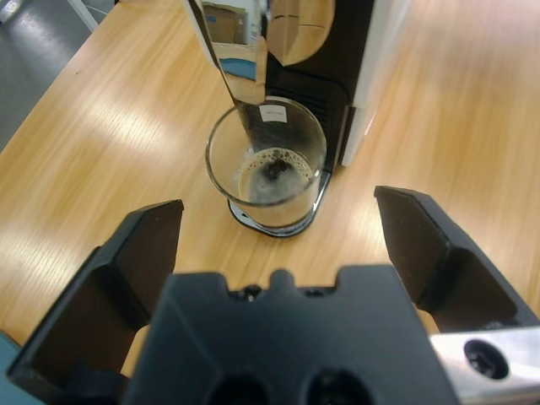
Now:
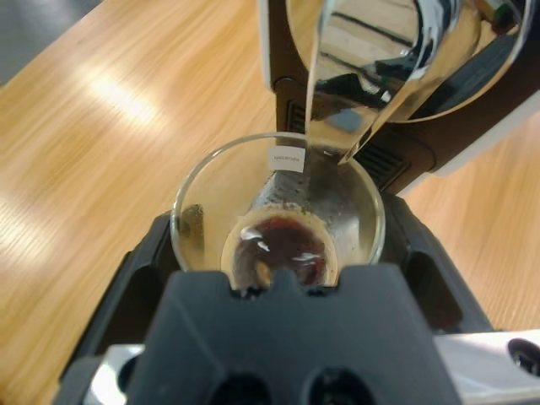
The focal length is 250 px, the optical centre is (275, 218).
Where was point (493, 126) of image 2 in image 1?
[366, 48]
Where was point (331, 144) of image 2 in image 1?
[244, 89]
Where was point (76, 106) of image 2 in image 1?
[82, 128]
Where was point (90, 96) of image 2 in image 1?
[92, 116]
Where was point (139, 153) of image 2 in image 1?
[139, 154]
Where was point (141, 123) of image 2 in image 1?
[137, 129]
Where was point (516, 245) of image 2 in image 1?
[491, 170]
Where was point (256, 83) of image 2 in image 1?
hidden
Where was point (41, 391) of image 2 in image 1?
hidden
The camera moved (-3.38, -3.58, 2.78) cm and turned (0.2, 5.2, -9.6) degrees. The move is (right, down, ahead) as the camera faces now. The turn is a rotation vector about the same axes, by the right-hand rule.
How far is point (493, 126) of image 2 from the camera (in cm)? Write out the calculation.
Match in image 1: (366, 48)
Lens distortion: small
Without the rotation = (366, 48) rotated by (-0.2, -5.2, 9.6) degrees = (367, 70)
Disparity in x = 367 - 493 = -126 px
Pixels from centre = 367 - 275 = 92 px
Depth = (focal length * move right - pixels from centre * move ahead) / disparity = (250 * (-3.38) - 92 * 2.78) / (-126) = (-845 - 255.76) / (-126) = -1100.76 / (-126) = 8.7 cm
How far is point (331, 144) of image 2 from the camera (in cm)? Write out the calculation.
Match in image 1: (244, 89)
Lens distortion: small
Without the rotation = (244, 89) rotated by (-0.2, -5.2, 9.6) degrees = (243, 83)
Disparity in x = 243 - 331 = -88 px
Pixels from centre = 243 - 275 = -32 px
Depth = (focal length * move right - pixels from centre * move ahead) / disparity = (250 * (-3.38) - (-32) * 2.78) / (-88) = (-845 - (-88.96)) / (-88) = -756.04 / (-88) = 8.6 cm
